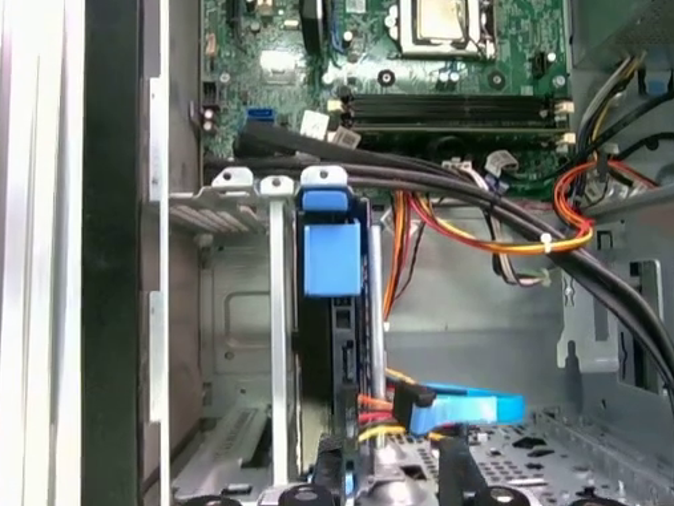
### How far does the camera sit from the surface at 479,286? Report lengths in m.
Roughly 0.355 metres from the viewpoint.

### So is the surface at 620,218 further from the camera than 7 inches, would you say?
yep

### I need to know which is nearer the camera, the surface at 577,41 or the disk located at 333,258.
The disk located at 333,258 is closer to the camera.

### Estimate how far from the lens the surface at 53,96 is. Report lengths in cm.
That's 35.8 centimetres.

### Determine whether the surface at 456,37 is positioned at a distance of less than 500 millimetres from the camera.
yep

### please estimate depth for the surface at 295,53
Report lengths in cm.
34.4 centimetres or so.

